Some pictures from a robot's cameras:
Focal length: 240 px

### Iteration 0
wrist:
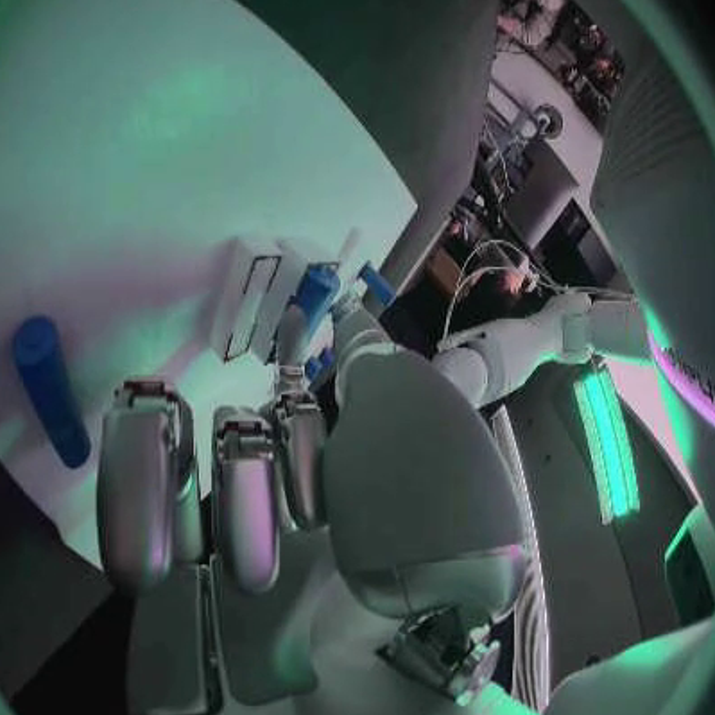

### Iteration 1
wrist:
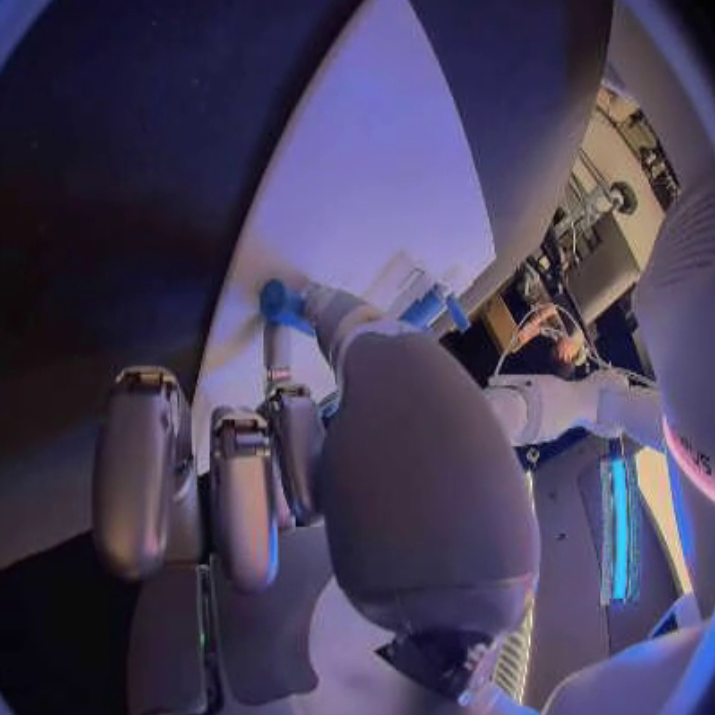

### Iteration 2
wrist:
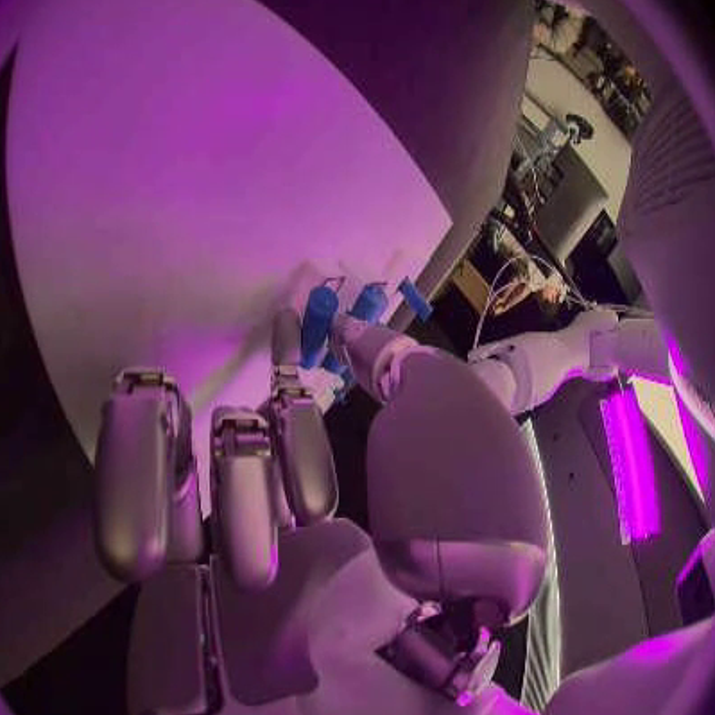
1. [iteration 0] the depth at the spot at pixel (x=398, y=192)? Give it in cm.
22.0
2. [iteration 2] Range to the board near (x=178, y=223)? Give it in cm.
5.3
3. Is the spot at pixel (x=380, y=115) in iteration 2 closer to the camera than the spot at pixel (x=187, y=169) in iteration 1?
No.
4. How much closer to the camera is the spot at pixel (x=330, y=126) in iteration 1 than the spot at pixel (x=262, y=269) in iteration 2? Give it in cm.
3.0
